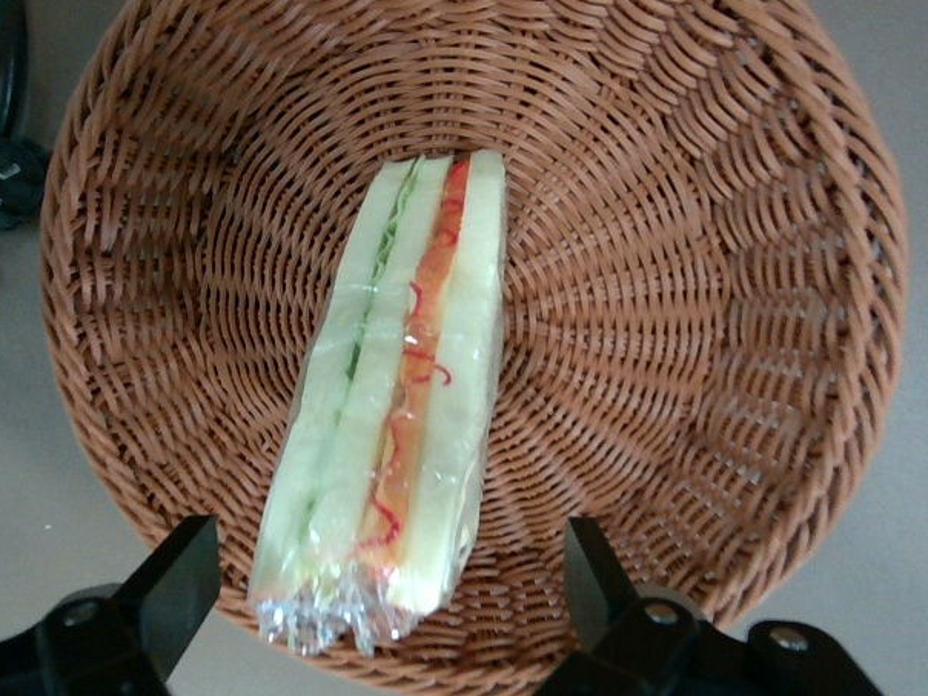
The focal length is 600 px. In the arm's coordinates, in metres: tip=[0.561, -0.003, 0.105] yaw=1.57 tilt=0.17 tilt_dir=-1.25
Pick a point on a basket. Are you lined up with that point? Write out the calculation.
Basket: pixel (707, 257)
Spot straight below the gripper: (396, 526)
Gap right in the picture ≈ 0.099 m
Gap up in the picture ≈ 0.065 m
Picture right, in the arm's axes = (cos(yaw), sin(yaw)) = (cos(1.57), sin(1.57)) = (0.001, 1.000)
Picture up, in the arm's axes = (-sin(yaw), cos(yaw)) = (-1.000, 0.001)
Move = gap right × picture right + gap up × picture up = 0.099 × (0.001, 1.000) + 0.065 × (-1.000, 0.001) = (-0.065, 0.099) m
Target = tip + move = (0.561, -0.003) + (-0.065, 0.099) = (0.496, 0.096) m
Distance to move = √((-0.065)² + 0.099²) = 0.118 m
Lined up (within 0.02 m)? 0.118 ≥ 0.02, so no
